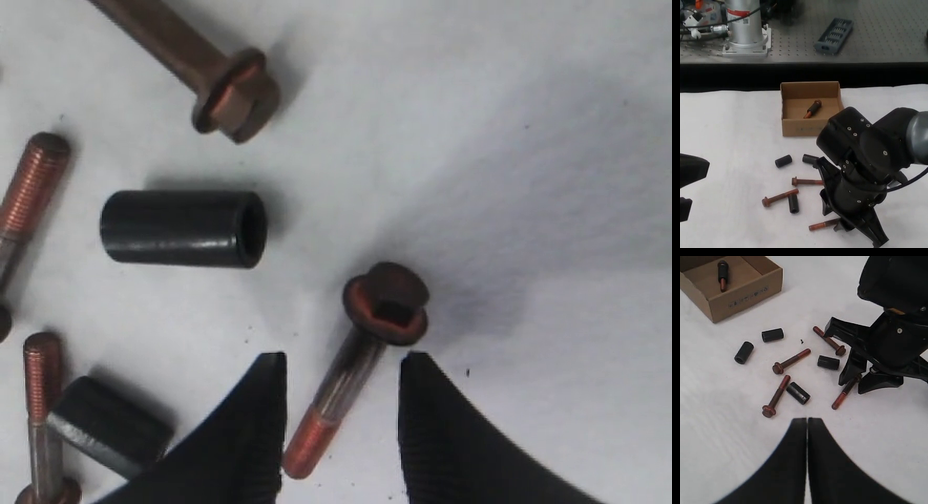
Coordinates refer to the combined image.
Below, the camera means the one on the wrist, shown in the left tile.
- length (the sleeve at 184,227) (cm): 3.7
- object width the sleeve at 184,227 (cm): 1.7
